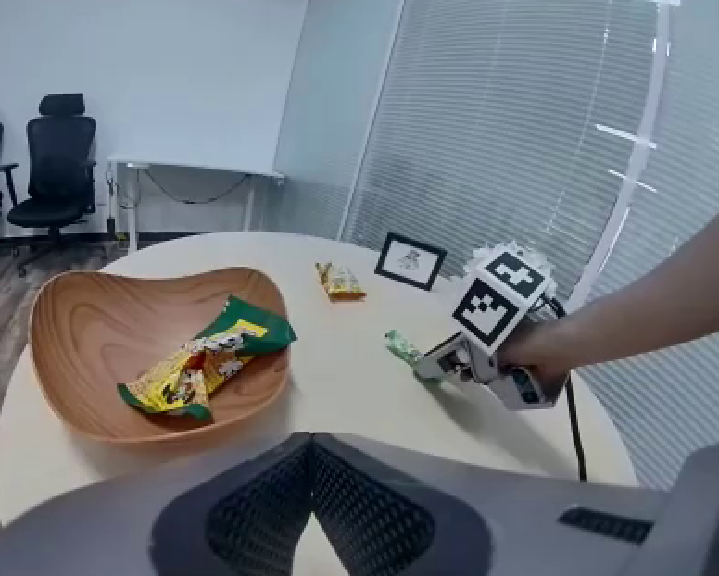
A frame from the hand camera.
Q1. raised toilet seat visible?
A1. No

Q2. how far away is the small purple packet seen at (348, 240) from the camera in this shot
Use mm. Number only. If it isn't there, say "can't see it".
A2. can't see it

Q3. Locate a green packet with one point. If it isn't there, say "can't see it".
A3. (401, 350)

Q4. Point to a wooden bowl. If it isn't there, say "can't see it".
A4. (69, 365)

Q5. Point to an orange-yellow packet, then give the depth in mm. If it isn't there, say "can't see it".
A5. (340, 280), 528 mm

